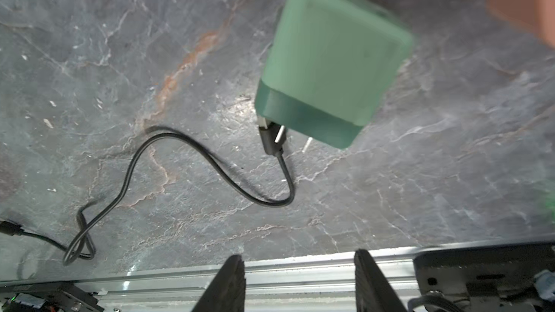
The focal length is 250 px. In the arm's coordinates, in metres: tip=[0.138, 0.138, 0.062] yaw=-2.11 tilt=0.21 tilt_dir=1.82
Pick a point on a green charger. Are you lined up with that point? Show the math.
Green charger: pixel (328, 62)
Going straight down, the gripper lands at: (314, 165)
Gap right in the image ≈ 0.005 m
Gap up in the image ≈ 0.067 m
Image right, in the arm's axes = (cos(yaw), sin(yaw)) = (cos(-2.11), sin(-2.11)) = (-0.513, -0.858)
Image up, in the arm's axes = (-sin(yaw), cos(yaw)) = (0.858, -0.513)
Move = gap right × image right + gap up × image up = 0.005 × (-0.513, -0.858) + 0.067 × (0.858, -0.513) = (0.055, -0.039) m
Goal = tip + move = (0.138, 0.138) + (0.055, -0.039) = (0.193, 0.099) m
Length of the move = √(0.055² + (-0.039)²) = 0.067 m
Lined up (within 0.02 m)? 0.067 ≥ 0.02, so no
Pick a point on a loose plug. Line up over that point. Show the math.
Loose plug: pixel (3, 227)
Going straight down, the gripper lands at: (314, 165)
Gap right in the image ≈ -0.284 m
Gap up in the image ≈ -0.107 m
Image right, in the arm's axes = (cos(yaw), sin(yaw)) = (cos(-2.11), sin(-2.11)) = (-0.513, -0.858)
Image up, in the arm's axes = (-sin(yaw), cos(yaw)) = (0.858, -0.513)
Move = gap right × image right + gap up × image up = -0.284 × (-0.513, -0.858) + (-0.107) × (0.858, -0.513) = (0.054, 0.299) m
Goal = tip + move = (0.138, 0.138) + (0.054, 0.299) = (0.192, 0.437) m
Length of the move = √(0.054² + 0.299²) = 0.304 m
Already lined up (within 0.02 m)? 0.304 ≥ 0.02, so no
